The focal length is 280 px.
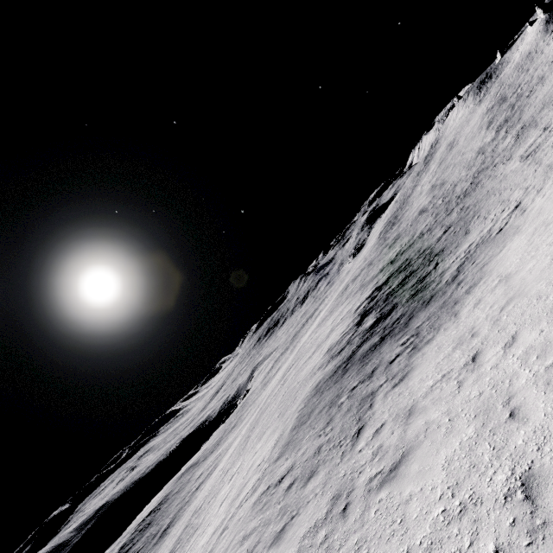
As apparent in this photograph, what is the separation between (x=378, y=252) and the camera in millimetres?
55469

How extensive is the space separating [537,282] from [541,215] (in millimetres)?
6673

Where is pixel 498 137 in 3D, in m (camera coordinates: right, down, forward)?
(30.93, -19.28, 38.44)

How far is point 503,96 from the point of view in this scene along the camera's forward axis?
54562 mm

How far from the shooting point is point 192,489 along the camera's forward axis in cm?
4488

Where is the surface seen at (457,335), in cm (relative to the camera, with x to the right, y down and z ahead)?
(594, 194, 908)

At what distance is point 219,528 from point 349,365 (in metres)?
10.5

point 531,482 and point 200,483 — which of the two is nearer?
point 531,482

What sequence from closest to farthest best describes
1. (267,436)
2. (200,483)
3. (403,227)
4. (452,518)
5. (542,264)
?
(452,518) → (542,264) → (267,436) → (200,483) → (403,227)

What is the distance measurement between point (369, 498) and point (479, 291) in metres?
8.63

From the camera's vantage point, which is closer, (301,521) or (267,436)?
(301,521)

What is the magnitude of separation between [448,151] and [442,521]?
294 ft

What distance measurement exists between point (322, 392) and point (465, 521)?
12.0 meters

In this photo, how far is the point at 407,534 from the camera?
4328 mm

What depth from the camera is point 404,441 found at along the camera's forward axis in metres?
6.55

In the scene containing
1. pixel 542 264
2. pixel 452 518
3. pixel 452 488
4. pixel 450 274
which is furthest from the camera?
pixel 450 274

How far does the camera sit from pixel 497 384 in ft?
18.1

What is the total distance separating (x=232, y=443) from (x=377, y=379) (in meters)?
42.2

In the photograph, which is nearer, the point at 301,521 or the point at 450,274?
the point at 301,521

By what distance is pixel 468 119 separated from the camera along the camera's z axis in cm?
7562

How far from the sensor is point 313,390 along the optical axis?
17.0m

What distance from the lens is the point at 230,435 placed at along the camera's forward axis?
5531 centimetres

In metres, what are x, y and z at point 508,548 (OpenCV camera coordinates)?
(2.57, 3.01, 3.06)
